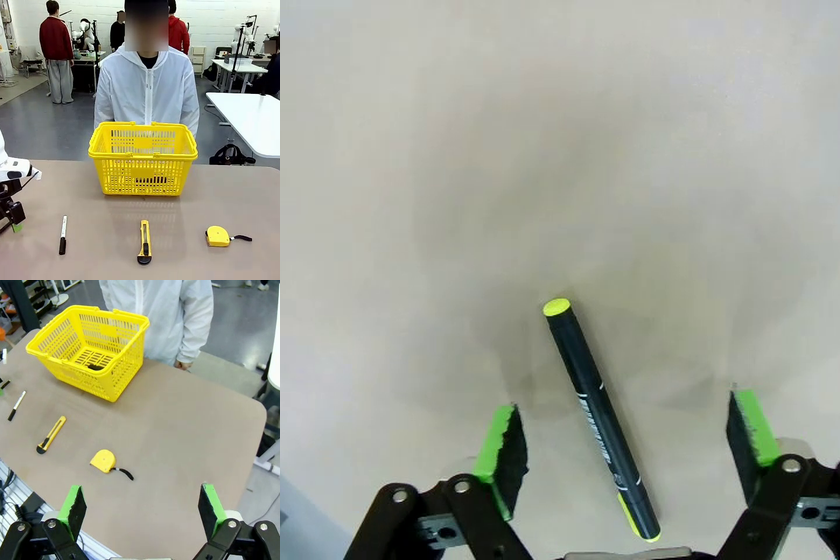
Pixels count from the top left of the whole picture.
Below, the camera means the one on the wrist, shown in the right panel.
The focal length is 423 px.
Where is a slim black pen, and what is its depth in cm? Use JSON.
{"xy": [597, 413], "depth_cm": 14.9}
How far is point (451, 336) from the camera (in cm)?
15.0
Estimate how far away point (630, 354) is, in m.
0.150
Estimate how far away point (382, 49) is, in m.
0.112
